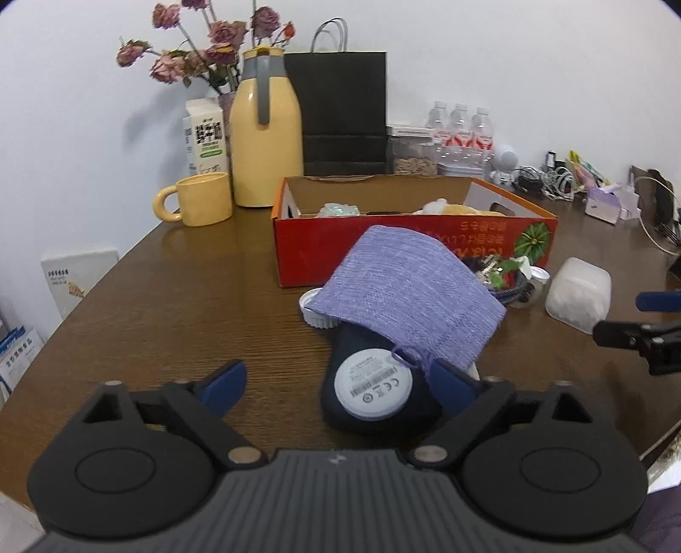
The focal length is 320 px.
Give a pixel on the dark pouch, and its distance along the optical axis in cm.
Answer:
(343, 419), 16.6 cm

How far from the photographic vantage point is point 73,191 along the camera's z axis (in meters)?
0.732

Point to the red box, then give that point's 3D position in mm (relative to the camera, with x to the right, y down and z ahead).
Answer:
(312, 246), at (-24, -35, 295)

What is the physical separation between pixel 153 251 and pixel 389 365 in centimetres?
40.9

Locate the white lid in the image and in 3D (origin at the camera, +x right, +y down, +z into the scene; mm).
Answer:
(313,311), at (-19, 21, 245)

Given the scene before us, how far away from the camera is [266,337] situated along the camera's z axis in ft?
0.831

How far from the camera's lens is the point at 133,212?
801 millimetres

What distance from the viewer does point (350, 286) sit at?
0.764ft

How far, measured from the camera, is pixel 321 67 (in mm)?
589

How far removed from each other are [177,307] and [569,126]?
1.173 m

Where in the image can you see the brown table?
[170,298]

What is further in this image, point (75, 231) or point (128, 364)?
point (75, 231)

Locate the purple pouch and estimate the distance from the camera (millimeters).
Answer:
(409, 294), 199 millimeters

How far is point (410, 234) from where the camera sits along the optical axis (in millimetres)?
248

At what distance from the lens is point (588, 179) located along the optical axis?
29.66 inches

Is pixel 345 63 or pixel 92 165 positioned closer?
pixel 345 63

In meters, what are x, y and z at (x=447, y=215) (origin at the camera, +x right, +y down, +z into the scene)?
(0.106, -0.067, 0.294)

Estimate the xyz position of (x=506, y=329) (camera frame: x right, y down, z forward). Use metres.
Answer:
(0.148, 0.040, 0.252)

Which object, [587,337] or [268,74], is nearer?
[587,337]

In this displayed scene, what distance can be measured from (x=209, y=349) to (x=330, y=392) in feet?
0.396

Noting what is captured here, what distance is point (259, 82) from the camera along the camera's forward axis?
43.7 cm

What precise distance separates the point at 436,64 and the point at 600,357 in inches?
31.70
